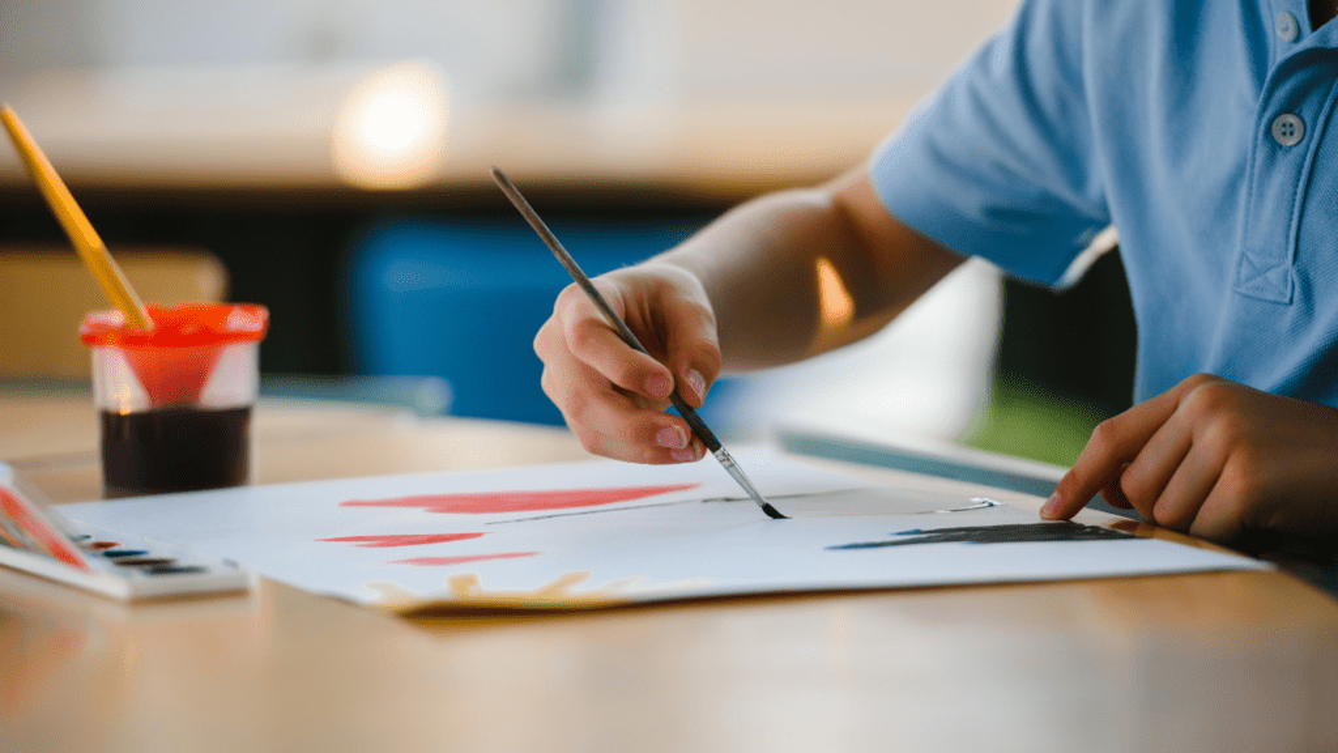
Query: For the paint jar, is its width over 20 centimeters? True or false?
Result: False
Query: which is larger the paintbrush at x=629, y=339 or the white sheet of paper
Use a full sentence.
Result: Size-wise, of the paintbrush at x=629, y=339 and the white sheet of paper, the bigger one is the white sheet of paper.
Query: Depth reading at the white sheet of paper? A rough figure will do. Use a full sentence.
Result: From where the picture was taken, the white sheet of paper is about 70 centimeters away.
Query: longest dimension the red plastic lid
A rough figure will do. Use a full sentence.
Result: In the real world, the longest dimension of the red plastic lid is about 8 centimeters.
